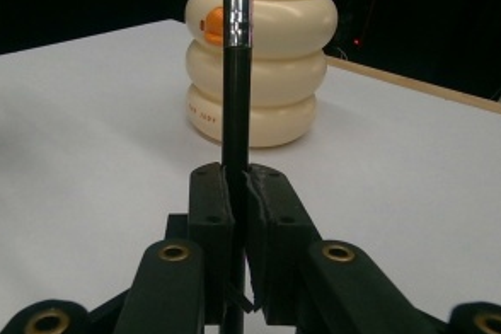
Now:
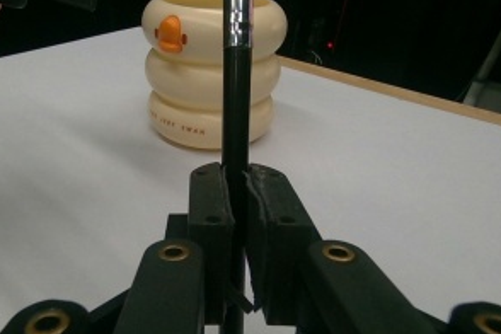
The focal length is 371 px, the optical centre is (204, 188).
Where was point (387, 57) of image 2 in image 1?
[417, 55]
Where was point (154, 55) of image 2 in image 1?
[196, 47]
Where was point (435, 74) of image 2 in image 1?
[467, 73]
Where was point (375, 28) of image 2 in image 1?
[405, 24]
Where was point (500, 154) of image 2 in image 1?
out of view
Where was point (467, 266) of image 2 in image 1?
out of view
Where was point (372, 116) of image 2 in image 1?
[416, 117]
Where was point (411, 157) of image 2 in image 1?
[461, 162]
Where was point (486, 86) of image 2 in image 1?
out of view
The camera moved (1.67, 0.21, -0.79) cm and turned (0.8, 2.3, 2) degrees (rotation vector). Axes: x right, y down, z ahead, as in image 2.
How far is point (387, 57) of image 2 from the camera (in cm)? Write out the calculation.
Same point in image 1: (417, 55)
Lens distortion: small
With the camera's turn undone = (417, 55) rotated by (-0.8, -2.3, -2) degrees = (392, 57)
Disparity in x = 392 - 387 = 5 px, too small to triangulate
Depth: about 155.5 cm
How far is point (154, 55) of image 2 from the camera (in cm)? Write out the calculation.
Same point in image 1: (196, 47)
Lens distortion: small
With the camera's turn undone = (196, 47) rotated by (-0.8, -2.3, -2) degrees = (176, 53)
Disparity in x = 176 - 154 = 22 px
Pixels from centre = 176 - 204 = -28 px
Depth = (focal length * move right - pixels from centre * move ahead) / disparity = (371 * 1.67 - (-28) * (-0.79)) / 22 = (619.57 - 22.12) / 22 = 597.45 / 22 = 27.2 cm
